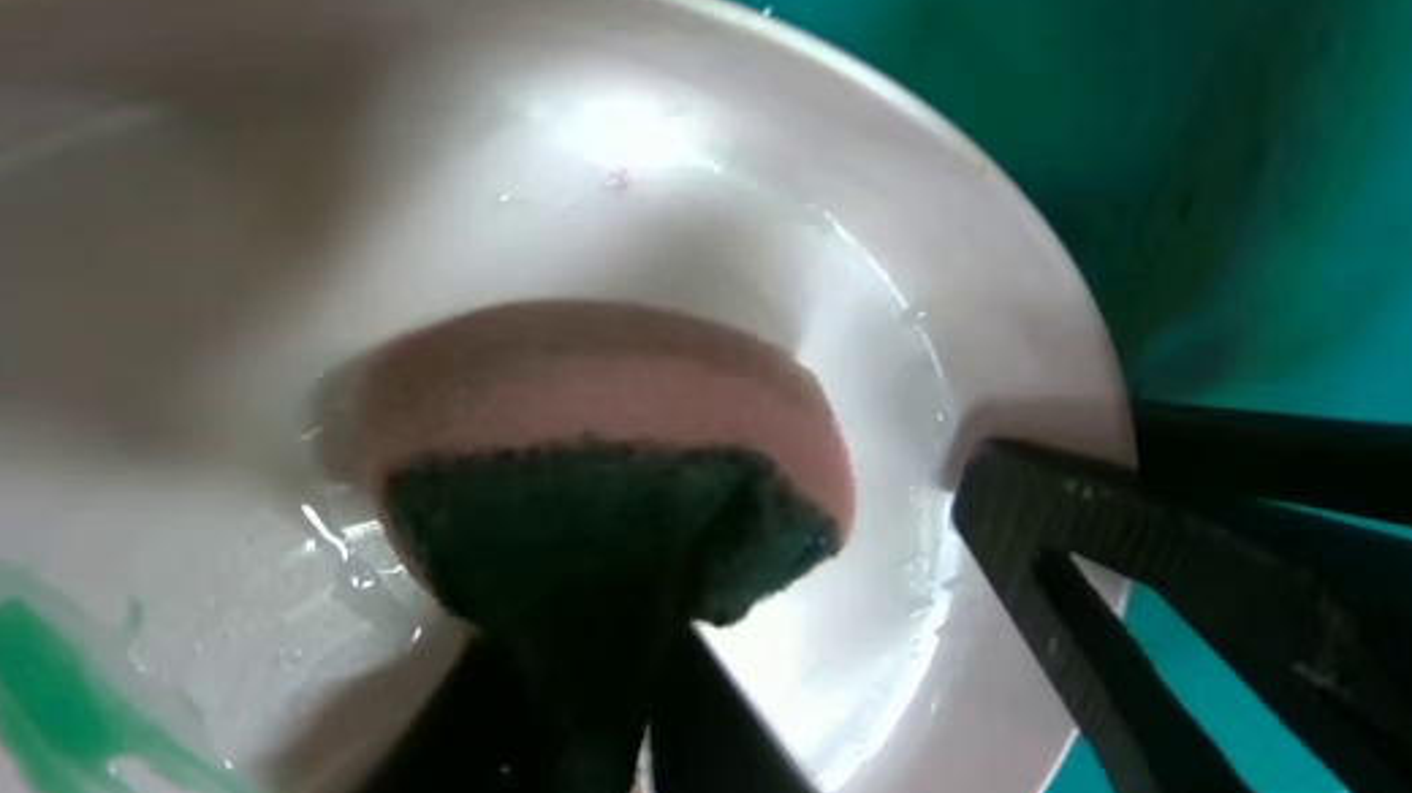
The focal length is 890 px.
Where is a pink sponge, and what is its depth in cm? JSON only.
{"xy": [612, 425], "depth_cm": 9.7}
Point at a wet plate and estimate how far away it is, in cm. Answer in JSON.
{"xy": [123, 264], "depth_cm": 8.6}
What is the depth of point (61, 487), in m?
0.10
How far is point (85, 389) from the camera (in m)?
0.09
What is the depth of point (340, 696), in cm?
11.8
